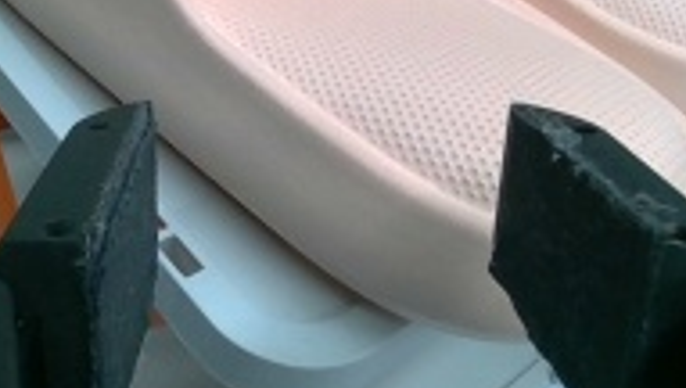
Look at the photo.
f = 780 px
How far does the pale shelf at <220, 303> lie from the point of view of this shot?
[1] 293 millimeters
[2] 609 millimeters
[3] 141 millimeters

[3]

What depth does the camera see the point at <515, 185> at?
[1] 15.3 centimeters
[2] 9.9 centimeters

[2]

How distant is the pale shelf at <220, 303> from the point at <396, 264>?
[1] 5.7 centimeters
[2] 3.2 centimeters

[2]

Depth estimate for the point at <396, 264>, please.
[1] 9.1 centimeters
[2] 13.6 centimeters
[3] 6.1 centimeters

[2]

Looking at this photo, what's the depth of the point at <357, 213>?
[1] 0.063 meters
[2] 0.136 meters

[2]

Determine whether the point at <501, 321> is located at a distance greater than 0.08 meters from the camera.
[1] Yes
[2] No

[1]

